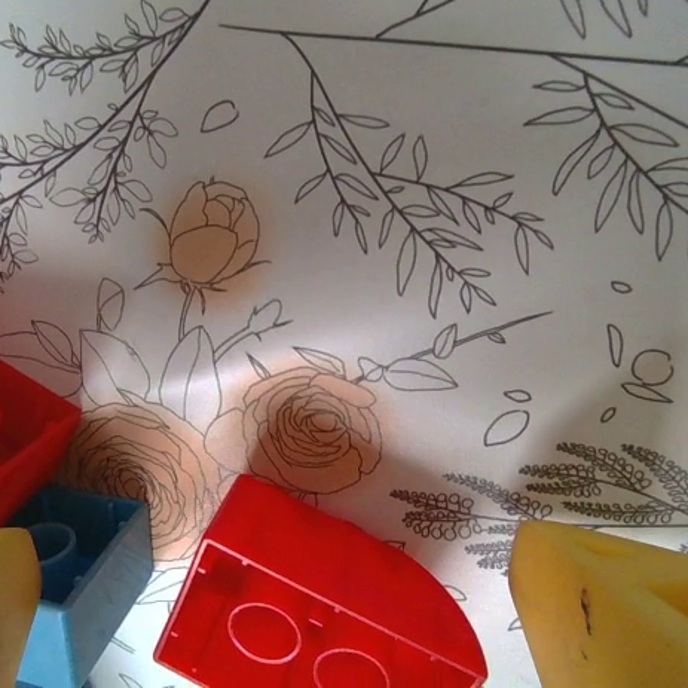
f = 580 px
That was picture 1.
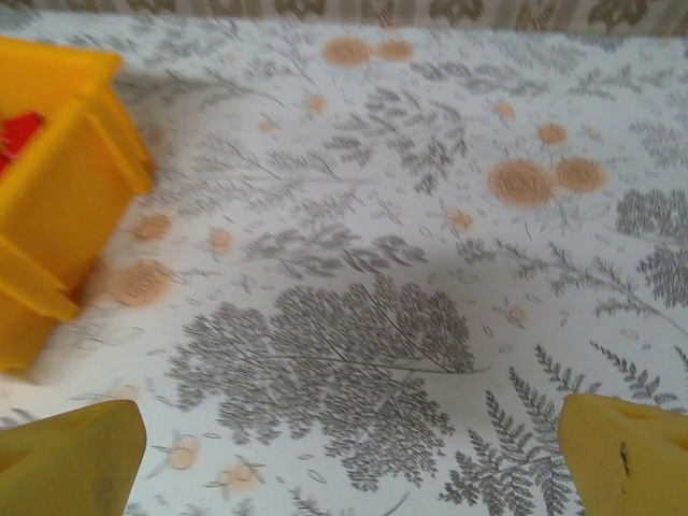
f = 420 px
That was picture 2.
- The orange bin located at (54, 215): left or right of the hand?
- left
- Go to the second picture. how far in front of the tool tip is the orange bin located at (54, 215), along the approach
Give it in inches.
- 5 inches
